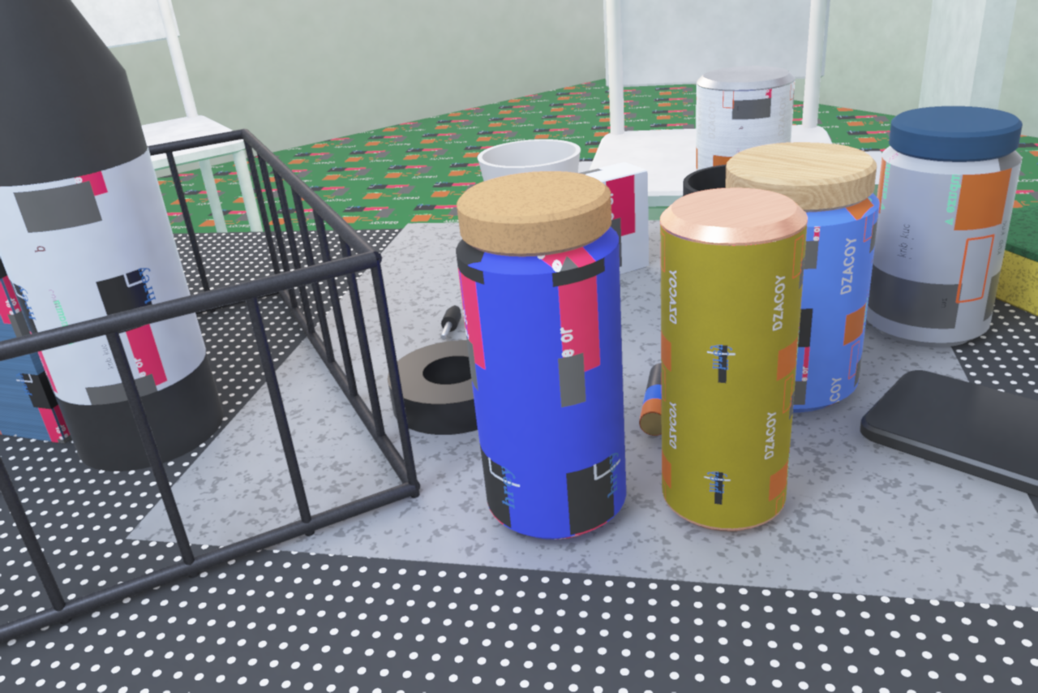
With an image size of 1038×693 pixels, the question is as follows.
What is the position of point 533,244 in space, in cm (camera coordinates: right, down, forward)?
(0.5, -3.5, 29.5)

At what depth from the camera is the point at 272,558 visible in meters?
0.365

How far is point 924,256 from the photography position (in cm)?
45.1

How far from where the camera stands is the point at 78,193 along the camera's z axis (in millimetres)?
372

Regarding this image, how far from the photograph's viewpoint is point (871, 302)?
49.1cm

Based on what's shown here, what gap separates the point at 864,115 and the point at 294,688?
372.7cm

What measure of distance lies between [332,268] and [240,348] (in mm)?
245

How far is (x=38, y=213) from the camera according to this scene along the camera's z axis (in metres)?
0.370

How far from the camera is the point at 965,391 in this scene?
1.377ft

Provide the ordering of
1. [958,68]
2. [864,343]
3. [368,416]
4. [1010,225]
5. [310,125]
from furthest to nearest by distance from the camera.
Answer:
1. [310,125]
2. [958,68]
3. [1010,225]
4. [864,343]
5. [368,416]

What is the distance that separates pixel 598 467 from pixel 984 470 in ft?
0.564

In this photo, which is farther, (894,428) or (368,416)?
(368,416)

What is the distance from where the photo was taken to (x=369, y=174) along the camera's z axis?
336.6cm

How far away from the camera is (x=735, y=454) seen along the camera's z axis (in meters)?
0.333

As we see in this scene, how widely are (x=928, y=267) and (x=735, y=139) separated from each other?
0.175m

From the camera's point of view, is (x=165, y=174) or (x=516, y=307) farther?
(x=165, y=174)

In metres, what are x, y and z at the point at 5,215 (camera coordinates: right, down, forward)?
(-0.225, -0.057, 0.373)
